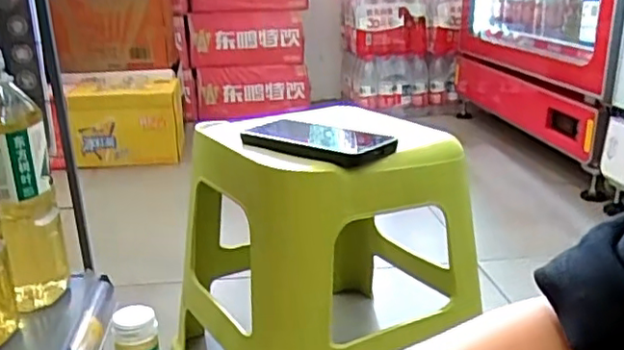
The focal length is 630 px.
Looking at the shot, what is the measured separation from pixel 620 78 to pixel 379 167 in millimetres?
801

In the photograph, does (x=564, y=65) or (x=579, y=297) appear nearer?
(x=579, y=297)

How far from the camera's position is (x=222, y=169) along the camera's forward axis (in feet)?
2.17

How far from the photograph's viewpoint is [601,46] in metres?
1.34

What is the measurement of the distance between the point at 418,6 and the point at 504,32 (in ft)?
1.08

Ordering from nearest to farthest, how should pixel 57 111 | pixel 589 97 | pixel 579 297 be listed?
pixel 579 297
pixel 57 111
pixel 589 97

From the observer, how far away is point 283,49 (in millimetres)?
1964

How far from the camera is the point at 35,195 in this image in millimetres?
632

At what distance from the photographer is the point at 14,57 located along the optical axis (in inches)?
26.21

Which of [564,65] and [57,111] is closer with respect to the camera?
[57,111]

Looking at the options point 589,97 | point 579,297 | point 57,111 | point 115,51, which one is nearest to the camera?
point 579,297

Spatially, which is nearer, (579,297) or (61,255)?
(579,297)

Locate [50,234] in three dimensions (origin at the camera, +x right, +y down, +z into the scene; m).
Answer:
(-0.285, 0.064, 0.671)

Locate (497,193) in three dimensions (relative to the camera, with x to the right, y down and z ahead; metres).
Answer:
(0.404, 0.041, 1.377)

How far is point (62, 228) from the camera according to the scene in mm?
693

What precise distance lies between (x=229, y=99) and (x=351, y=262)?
1138 millimetres

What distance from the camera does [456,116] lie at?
213.0 cm

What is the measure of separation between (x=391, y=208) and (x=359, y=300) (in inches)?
14.89

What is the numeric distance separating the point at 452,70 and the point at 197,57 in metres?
0.84

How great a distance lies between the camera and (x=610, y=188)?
4.384ft

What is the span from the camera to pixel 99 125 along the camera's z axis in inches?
59.54

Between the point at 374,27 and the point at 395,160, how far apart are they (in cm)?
147.5

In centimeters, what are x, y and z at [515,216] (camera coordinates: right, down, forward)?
(40.7, 8.4, 126.2)
